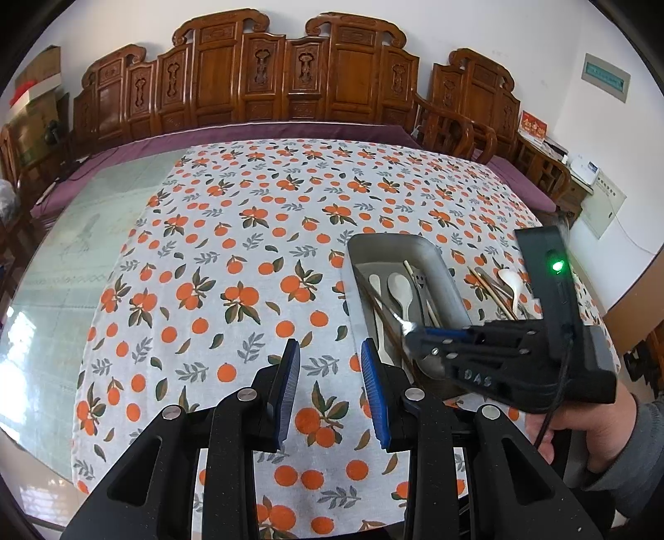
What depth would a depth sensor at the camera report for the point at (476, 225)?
46.7 cm
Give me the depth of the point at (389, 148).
66.8 cm
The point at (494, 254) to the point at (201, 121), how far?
139.8 cm
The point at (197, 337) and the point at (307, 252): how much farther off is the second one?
10.1 cm
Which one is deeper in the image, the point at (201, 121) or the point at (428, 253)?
the point at (201, 121)
